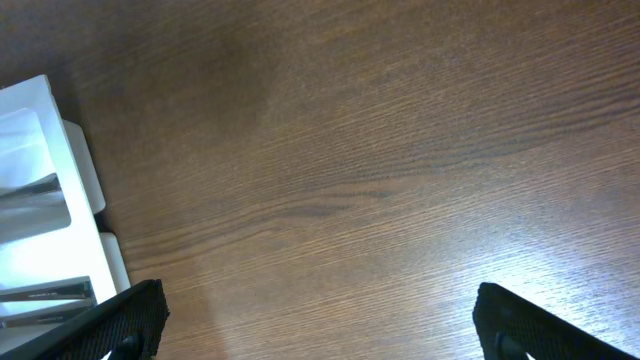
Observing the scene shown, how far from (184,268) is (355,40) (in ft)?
0.811

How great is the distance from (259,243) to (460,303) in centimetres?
17.5

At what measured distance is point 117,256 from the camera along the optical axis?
11.68 inches

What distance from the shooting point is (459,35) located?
0.248m

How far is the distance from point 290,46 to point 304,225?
0.489ft

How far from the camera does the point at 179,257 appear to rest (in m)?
0.294

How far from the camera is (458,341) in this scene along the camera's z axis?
266 mm

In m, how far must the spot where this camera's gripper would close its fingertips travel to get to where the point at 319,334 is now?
0.213

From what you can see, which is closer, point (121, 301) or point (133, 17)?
point (121, 301)

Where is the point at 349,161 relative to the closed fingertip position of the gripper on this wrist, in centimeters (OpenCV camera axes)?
(2.7, -4.9, 17.2)

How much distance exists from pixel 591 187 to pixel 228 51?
30.7 centimetres

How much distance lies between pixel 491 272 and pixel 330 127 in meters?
0.175

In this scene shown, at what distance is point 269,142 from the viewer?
0.275m

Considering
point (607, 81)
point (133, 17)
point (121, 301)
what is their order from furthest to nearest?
point (133, 17)
point (607, 81)
point (121, 301)

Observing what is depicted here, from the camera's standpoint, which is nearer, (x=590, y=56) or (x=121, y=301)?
(x=121, y=301)

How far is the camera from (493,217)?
25.5 centimetres

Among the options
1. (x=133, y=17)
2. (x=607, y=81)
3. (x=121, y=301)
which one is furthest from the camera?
(x=133, y=17)

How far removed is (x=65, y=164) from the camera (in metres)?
0.247

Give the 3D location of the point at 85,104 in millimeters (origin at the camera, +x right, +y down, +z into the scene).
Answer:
(-212, -68, 295)

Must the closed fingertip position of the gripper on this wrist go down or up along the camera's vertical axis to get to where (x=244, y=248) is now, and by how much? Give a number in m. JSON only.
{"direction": "down", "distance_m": 0.026}

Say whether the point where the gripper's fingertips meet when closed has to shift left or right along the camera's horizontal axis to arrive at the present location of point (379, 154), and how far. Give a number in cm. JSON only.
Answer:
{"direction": "right", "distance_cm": 5.1}

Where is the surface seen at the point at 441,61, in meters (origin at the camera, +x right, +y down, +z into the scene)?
(0.097, -0.091, 0.252)

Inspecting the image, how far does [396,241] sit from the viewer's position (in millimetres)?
267

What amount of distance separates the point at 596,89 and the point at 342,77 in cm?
18.9

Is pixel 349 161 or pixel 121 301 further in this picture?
pixel 349 161

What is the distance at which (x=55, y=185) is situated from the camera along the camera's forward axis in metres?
0.299

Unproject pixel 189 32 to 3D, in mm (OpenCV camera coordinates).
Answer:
(-109, -125, 277)
